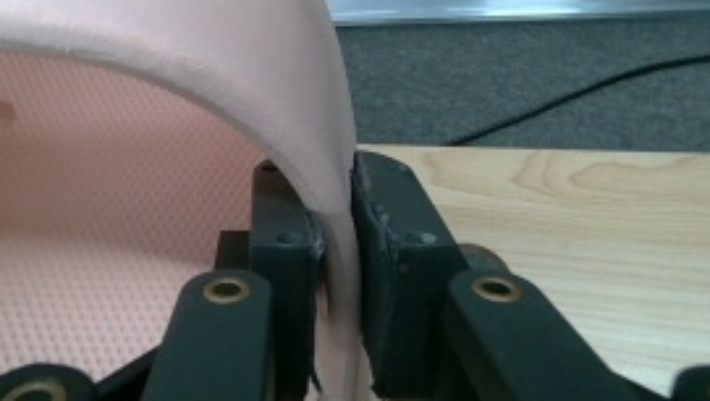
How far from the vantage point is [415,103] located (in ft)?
3.66

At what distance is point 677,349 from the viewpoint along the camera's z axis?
29.5 cm

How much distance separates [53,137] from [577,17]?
1.16 m

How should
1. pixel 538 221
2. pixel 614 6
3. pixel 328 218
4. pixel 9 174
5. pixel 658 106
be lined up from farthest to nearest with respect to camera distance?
pixel 614 6, pixel 658 106, pixel 538 221, pixel 9 174, pixel 328 218

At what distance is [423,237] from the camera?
0.08 metres

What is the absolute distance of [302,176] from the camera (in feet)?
0.29

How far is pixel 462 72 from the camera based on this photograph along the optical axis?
1.13 meters

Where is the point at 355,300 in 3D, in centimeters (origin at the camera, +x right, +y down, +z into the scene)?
(0.0, 1.6, 9.3)

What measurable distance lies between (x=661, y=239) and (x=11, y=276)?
0.30 meters

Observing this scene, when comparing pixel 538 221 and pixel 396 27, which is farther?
pixel 396 27

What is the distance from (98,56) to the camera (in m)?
0.07

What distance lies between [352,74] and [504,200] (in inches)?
34.16

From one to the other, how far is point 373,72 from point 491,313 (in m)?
1.12

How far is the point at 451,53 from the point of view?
1.15 meters

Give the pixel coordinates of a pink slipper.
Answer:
(53, 53)

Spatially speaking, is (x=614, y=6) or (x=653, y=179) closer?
(x=653, y=179)

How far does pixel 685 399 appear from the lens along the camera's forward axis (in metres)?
0.06

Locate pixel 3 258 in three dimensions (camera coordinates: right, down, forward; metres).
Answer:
(-0.103, 0.017, 0.157)
